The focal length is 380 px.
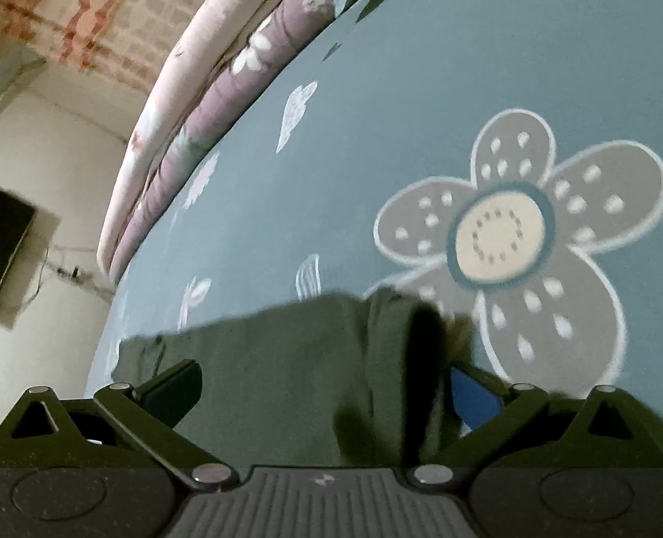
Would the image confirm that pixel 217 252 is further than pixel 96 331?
No

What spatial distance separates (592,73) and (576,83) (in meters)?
0.01

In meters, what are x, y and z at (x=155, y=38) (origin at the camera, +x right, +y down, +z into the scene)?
(-1.164, -1.552, 1.973)

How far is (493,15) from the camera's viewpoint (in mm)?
214

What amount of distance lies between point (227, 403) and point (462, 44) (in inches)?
12.78

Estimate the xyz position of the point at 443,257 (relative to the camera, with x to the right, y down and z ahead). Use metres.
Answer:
(0.053, -0.006, 0.175)

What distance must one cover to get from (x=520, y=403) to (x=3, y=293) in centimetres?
243.1

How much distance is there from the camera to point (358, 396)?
0.17 metres

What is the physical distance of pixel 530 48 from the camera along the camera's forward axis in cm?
17.5

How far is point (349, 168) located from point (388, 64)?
4.69 inches

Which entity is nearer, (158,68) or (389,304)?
(389,304)

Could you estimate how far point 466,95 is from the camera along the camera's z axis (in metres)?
0.21

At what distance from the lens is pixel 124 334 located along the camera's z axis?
2.737 ft

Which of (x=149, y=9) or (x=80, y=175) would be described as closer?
(x=149, y=9)

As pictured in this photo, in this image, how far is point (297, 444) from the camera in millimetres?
190

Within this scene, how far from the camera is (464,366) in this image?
0.408 ft

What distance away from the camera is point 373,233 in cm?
22.5
